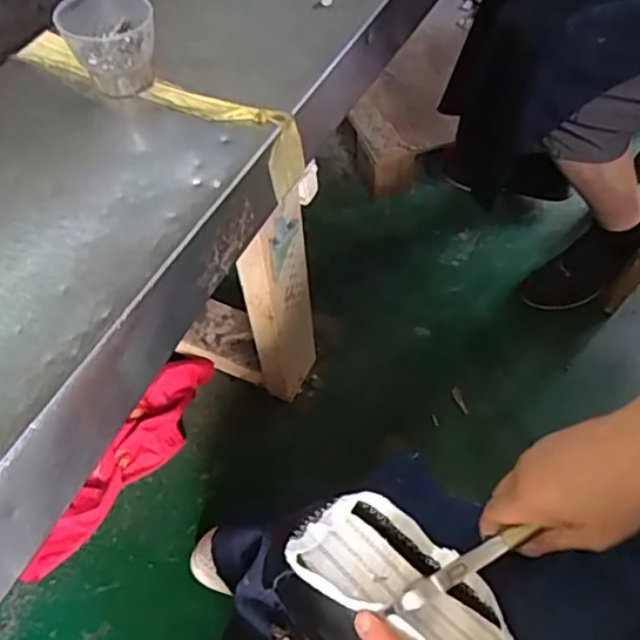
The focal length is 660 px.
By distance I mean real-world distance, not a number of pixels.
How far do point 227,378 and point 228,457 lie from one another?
0.143 meters

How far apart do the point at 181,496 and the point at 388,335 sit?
0.451 metres

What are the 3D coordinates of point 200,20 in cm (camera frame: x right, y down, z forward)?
(-9.2, -23.4, 55.2)

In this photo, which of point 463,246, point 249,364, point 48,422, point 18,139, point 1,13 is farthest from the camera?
point 463,246

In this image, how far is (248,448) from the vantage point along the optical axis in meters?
1.111

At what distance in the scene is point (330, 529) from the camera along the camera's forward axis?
43.3cm

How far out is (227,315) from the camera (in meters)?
1.149

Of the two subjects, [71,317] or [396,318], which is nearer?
[71,317]

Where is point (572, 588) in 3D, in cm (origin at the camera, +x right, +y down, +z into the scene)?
(17.0, 18.1, 41.6)

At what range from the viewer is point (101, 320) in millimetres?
393

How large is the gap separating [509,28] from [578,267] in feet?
1.570

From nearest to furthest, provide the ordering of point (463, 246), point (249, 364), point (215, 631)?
point (215, 631) → point (249, 364) → point (463, 246)

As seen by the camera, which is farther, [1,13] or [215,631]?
[215,631]

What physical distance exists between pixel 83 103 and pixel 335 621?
0.405 meters

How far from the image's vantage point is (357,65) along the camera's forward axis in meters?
0.587

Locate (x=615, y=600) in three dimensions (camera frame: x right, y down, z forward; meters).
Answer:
(0.194, 0.184, 0.404)

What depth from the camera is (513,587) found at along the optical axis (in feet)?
1.398

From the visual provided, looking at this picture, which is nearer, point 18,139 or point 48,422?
point 48,422

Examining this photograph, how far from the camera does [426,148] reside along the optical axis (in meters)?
1.361

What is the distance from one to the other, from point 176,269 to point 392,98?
1123 millimetres

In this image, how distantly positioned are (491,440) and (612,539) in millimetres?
738

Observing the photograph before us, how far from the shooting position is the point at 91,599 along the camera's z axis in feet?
3.185

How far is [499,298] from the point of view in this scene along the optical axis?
124.6 cm
